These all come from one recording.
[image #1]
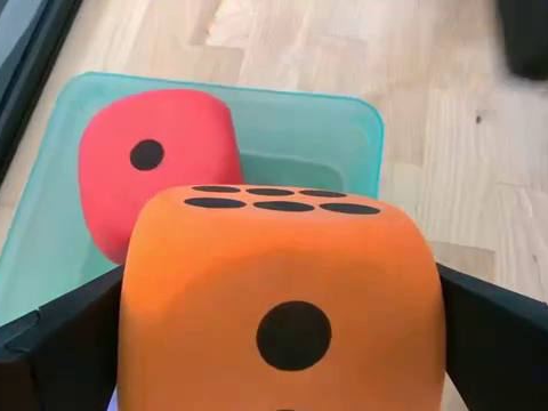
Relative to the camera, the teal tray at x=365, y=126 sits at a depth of 27 centimetres.
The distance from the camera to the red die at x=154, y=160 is 16 centimetres.
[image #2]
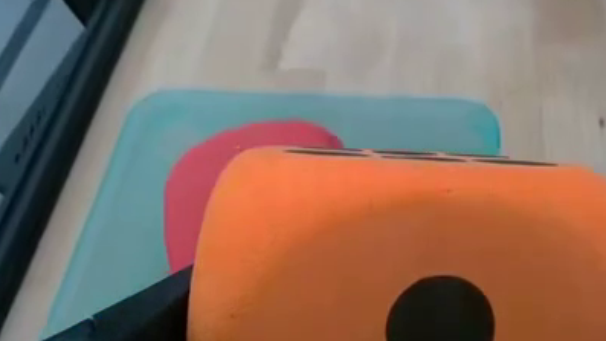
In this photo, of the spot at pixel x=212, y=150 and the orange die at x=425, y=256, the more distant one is the spot at pixel x=212, y=150.
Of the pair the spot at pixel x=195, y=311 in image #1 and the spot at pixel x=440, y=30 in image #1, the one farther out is the spot at pixel x=440, y=30 in image #1.
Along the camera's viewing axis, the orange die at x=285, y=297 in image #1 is 7 centimetres out.
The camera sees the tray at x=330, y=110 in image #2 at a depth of 31 centimetres.
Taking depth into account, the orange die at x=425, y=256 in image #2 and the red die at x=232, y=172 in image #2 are 4 centimetres apart.
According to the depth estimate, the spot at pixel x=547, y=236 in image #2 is 7 centimetres from the camera.
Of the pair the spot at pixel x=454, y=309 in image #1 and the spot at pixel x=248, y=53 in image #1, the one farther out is the spot at pixel x=248, y=53 in image #1.
